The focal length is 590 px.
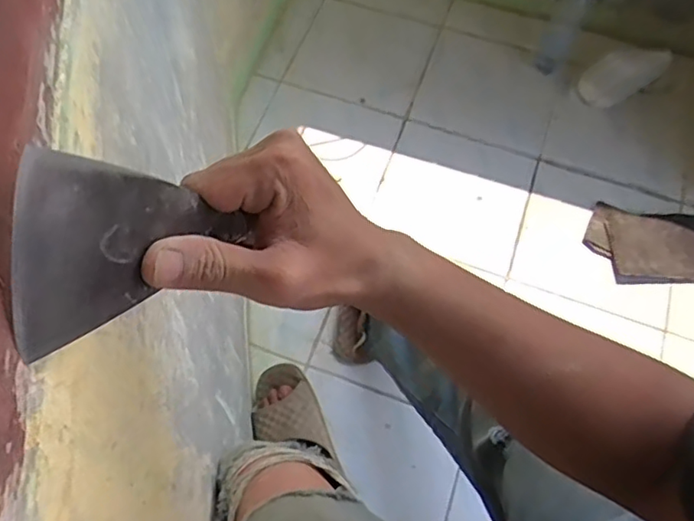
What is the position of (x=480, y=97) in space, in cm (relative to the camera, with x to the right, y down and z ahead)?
(30.4, -37.2, 136.9)

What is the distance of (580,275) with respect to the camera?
1238 millimetres

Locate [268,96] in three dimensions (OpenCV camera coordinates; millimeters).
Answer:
(-173, -362, 1303)

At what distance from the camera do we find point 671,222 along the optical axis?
1345 mm

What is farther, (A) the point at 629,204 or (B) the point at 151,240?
(A) the point at 629,204

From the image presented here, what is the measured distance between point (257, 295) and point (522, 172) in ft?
3.83

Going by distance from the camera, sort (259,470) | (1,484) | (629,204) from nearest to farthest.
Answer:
(1,484) < (259,470) < (629,204)

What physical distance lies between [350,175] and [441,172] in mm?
197

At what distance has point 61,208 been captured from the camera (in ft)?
0.61

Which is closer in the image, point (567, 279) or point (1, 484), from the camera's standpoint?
point (1, 484)

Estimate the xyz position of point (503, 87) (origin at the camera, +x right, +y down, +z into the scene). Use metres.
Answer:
(0.351, -0.389, 1.351)

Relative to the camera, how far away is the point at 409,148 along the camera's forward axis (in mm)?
1347

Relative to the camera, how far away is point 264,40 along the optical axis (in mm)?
1368

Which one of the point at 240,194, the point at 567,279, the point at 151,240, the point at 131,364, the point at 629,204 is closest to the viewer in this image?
the point at 151,240

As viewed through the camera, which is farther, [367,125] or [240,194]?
[367,125]

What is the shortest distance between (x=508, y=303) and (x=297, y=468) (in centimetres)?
29.8

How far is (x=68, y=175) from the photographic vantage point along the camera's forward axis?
18.7 cm

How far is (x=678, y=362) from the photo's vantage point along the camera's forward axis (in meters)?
1.24

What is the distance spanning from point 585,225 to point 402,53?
56.6cm

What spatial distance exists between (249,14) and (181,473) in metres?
1.09

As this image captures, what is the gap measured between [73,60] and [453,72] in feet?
3.96

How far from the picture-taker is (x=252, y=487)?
1.691ft

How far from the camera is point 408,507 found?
977 millimetres
